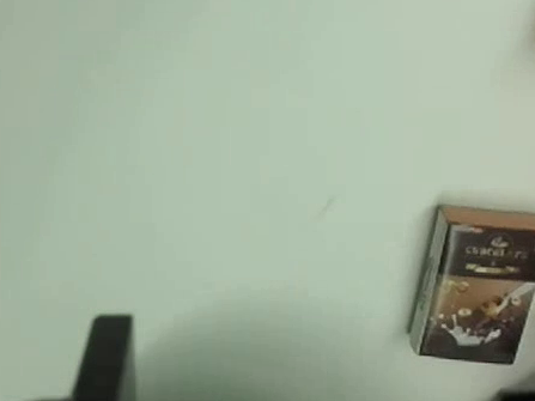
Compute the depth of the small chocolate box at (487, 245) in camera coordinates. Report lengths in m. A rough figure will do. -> 0.41 meters
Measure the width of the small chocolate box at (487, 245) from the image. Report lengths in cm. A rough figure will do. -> 5 centimeters
